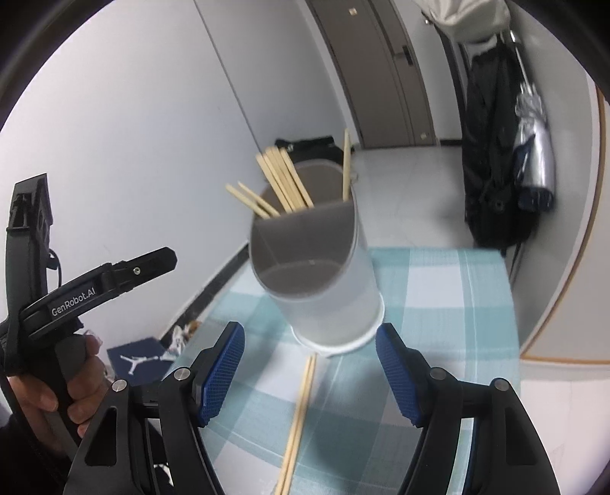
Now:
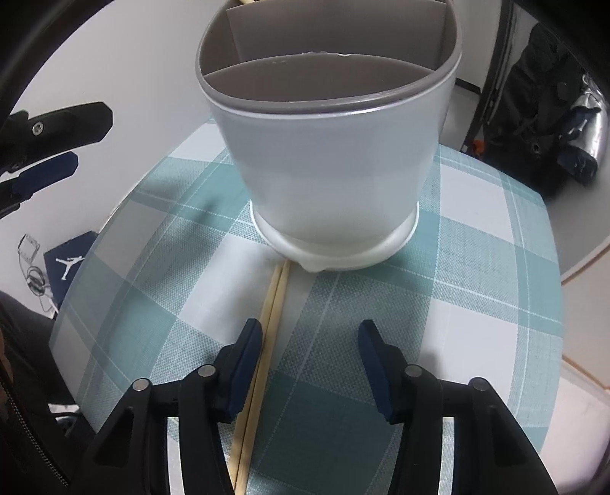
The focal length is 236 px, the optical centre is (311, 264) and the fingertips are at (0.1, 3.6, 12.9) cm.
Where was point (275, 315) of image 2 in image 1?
[309, 381]
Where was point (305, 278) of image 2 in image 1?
[324, 360]
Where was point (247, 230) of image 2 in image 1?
[290, 339]
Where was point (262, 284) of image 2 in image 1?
[301, 367]
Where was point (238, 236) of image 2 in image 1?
[285, 343]
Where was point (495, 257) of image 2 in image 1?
[445, 323]
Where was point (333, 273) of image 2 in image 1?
[338, 356]
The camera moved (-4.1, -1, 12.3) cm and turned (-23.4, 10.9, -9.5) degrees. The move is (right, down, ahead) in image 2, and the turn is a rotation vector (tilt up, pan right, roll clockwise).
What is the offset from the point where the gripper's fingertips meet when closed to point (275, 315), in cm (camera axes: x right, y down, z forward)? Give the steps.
Match in image 1: (309, 381)
Lens distortion: too large to triangulate
Depth by eye: about 13.0 cm
Right of the camera = (x - centre x) * depth / focal length = (275 - 311) * 13.0 / 236 = -2.0 cm
Down from the camera = (y - centre y) * depth / focal length = (315 - 264) * 13.0 / 236 = 2.8 cm
From the fingertips = (right, down, depth) - fingertips = (-2.0, 2.8, 13.0) - (0.1, 3.6, 12.9) = (-2.1, -0.8, 0.1) cm
Between the fingers? maybe
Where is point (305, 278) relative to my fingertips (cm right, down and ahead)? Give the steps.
Match in image 1: (324, 360)
Lens distortion: small
With the camera's turn undone = (324, 360) rotated by (23.4, -10.9, 9.5) degrees = (272, 257)
Shift in x = 272 - 305 = -33 px
Pixels from centre = 272 - 311 = -39 px
Depth = (focal length * move right - pixels from centre * move ahead) / shift = (236 * (-4.1) - (-39) * 12.3) / (-33) = (-967.6 - (-479.7)) / (-33) = -487.9 / (-33) = 14.8 cm
Right of the camera = (x - centre x) * depth / focal length = (305 - 311) * 14.8 / 236 = -0.4 cm
Down from the camera = (y - centre y) * depth / focal length = (278 - 264) * 14.8 / 236 = 0.9 cm
From the fingertips = (right, down, depth) - fingertips = (-0.4, 0.9, 14.8) - (0.1, 3.6, 12.9) = (-0.5, -2.7, 1.9) cm
Between the fingers? no
